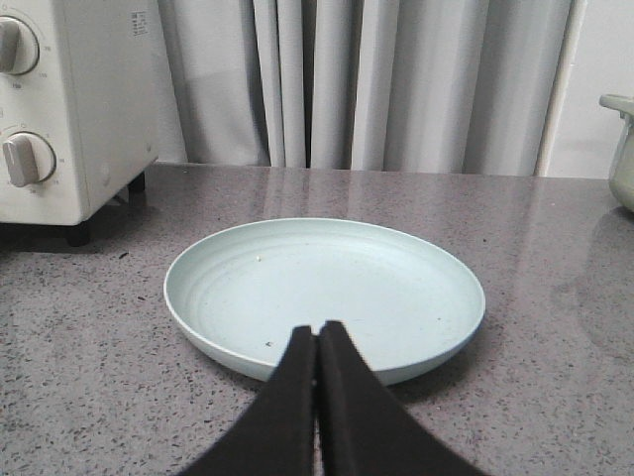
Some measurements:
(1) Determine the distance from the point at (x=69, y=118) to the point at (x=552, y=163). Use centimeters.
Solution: 60.5 cm
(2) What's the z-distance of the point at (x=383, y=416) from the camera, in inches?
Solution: 2.9 in
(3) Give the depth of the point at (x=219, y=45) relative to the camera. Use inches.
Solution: 25.0 in
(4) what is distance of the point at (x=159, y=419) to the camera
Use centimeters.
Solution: 22.8 cm
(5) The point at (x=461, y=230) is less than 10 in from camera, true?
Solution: no
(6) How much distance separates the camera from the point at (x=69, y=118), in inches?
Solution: 13.4 in
